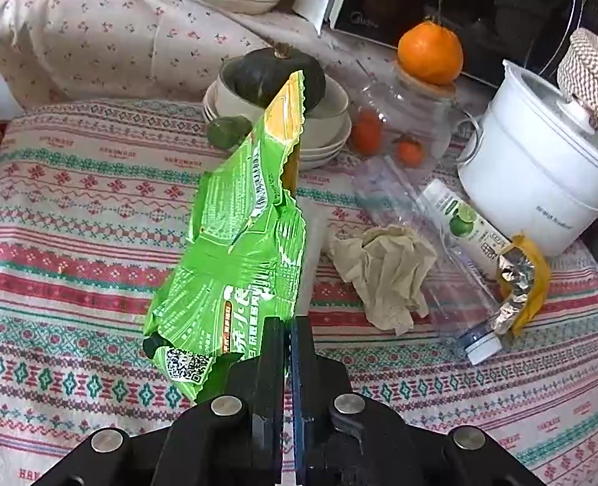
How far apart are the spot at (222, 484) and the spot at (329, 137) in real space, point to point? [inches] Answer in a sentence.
The distance of the spot at (222, 484) from the spot at (329, 137) is about 14.5 inches.
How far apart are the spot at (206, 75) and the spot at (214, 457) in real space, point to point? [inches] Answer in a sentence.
The distance of the spot at (206, 75) from the spot at (214, 457) is about 18.9 inches.
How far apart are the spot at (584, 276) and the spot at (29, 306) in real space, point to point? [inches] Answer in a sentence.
The distance of the spot at (584, 276) from the spot at (29, 306) is about 26.7 inches.
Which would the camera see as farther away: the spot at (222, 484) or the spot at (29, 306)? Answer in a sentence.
Between the spot at (222, 484) and the spot at (29, 306), the object deeper in the scene is the spot at (29, 306).
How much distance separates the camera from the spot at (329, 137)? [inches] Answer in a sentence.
Seen from the camera, the spot at (329, 137) lies at a depth of 15.5 inches.
